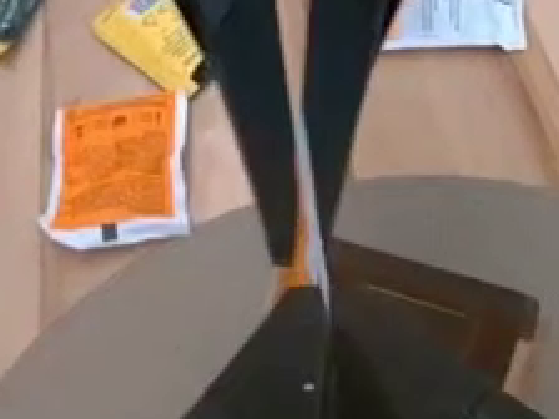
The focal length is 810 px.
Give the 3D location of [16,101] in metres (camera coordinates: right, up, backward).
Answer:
(-0.129, 0.053, -0.390)

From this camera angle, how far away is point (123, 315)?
32.4 cm

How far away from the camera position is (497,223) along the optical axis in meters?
0.317

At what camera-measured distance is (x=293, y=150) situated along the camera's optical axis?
0.124 metres

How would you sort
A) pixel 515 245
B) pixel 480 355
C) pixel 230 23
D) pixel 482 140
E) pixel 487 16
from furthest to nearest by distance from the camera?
pixel 487 16, pixel 482 140, pixel 515 245, pixel 480 355, pixel 230 23

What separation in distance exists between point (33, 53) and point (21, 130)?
4.8 centimetres

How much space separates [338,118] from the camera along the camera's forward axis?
124mm

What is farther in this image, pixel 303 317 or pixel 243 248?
pixel 243 248

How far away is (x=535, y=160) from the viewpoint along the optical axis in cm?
32.9

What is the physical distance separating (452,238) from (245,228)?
0.083m

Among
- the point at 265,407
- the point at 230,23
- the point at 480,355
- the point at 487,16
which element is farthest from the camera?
the point at 487,16

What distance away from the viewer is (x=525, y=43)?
1.170ft

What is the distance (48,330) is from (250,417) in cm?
27.5

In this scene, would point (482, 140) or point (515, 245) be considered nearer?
point (515, 245)

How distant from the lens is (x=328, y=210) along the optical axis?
0.404ft

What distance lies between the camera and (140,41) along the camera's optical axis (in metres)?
0.391

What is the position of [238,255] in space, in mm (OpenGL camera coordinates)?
(-17, -18, -329)

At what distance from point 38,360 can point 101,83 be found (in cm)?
13.8

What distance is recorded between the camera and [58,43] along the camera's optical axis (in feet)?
1.329

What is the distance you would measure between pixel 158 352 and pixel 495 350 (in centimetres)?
13.1

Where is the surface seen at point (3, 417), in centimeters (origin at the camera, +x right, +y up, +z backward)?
(-10.6, -8.0, -31.1)

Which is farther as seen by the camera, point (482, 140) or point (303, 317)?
point (482, 140)

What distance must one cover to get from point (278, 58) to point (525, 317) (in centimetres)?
13.9
